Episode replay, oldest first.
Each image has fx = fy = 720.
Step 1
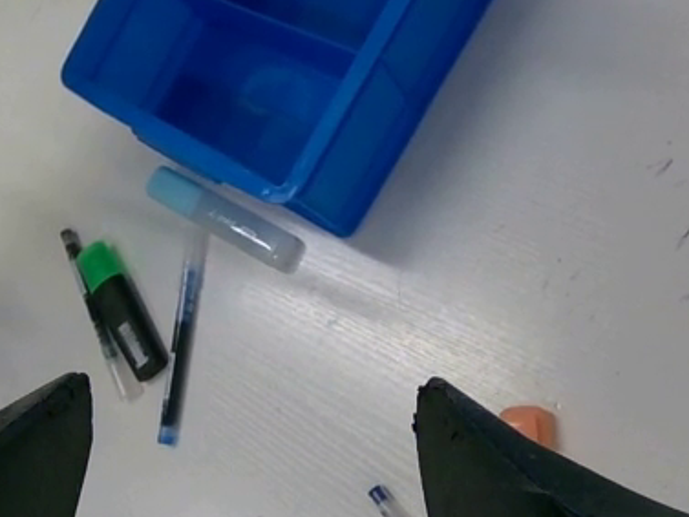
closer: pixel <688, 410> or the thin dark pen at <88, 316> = Pixel <688, 410>
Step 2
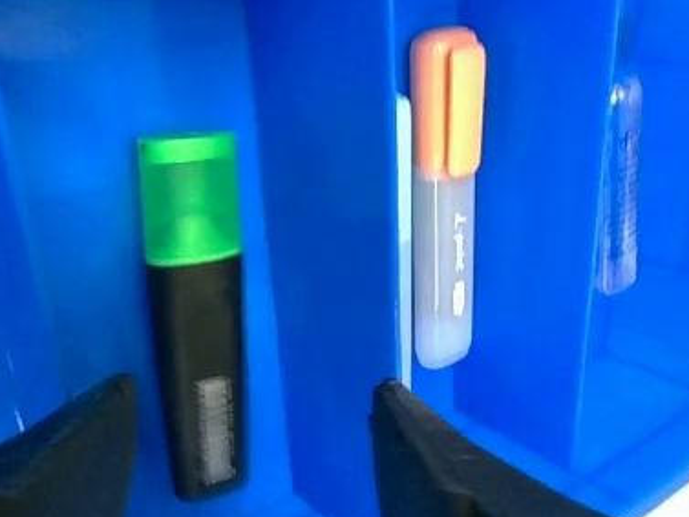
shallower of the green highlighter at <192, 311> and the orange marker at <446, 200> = The green highlighter
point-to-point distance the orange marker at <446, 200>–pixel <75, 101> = 0.124 m
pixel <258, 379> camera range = 0.228 m
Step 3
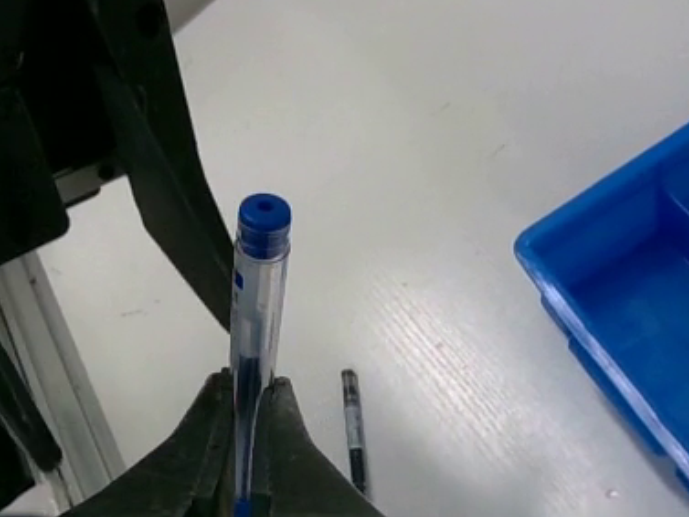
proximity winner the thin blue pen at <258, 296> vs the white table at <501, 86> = The thin blue pen
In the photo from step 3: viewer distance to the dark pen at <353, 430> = 0.489 m
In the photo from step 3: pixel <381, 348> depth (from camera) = 0.515 m
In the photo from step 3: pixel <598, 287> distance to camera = 0.475 m
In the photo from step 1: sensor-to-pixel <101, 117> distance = 0.534 m
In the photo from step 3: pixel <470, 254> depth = 0.521 m
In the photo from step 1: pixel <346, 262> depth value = 0.424 m
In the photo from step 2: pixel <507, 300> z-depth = 0.259 m
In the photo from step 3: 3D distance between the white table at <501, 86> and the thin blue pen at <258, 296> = 0.494 m
